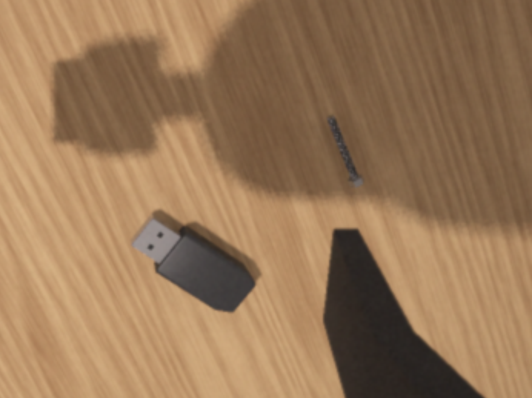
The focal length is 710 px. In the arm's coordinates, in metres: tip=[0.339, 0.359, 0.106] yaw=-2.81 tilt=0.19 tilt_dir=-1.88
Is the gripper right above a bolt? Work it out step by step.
Bolt: pixel (345, 152)
Spot straight below the gripper: (92, 144)
Error right in the image ~ 0.083 m
Error up in the image ~ -0.005 m
Image right, in the arm's axes = (cos(yaw), sin(yaw)) = (cos(-2.81), sin(-2.81)) = (-0.946, -0.326)
Image up, in the arm's axes = (-sin(yaw), cos(yaw)) = (0.326, -0.946)
Move = error right * image right + error up * image up = 0.083 * (-0.946, -0.326) + (-0.005) * (0.326, -0.946) = (-0.080, -0.022) m
New position = tip + move = (0.339, 0.359) + (-0.080, -0.022) = (0.259, 0.337) m
Distance to move = sqrt((-0.080)**2 + (-0.022)**2) = 0.083 m
Lined up (within 0.02 m)? 0.083 >= 0.02, so no
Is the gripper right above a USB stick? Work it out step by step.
USB stick: pixel (194, 265)
Spot straight below the gripper: (92, 144)
Error right in the image ~ 0.032 m
Error up in the image ~ -0.041 m
Image right, in the arm's axes = (cos(yaw), sin(yaw)) = (cos(-2.81), sin(-2.81)) = (-0.946, -0.326)
Image up, in the arm's axes = (-sin(yaw), cos(yaw)) = (0.326, -0.946)
Move = error right * image right + error up * image up = 0.032 * (-0.946, -0.326) + (-0.041) * (0.326, -0.946) = (-0.044, 0.028) m
New position = tip + move = (0.339, 0.359) + (-0.044, 0.028) = (0.295, 0.387) m
Distance to move = sqrt((-0.044)**2 + 0.028**2) = 0.052 m
Lined up (within 0.02 m)? 0.052 >= 0.02, so no
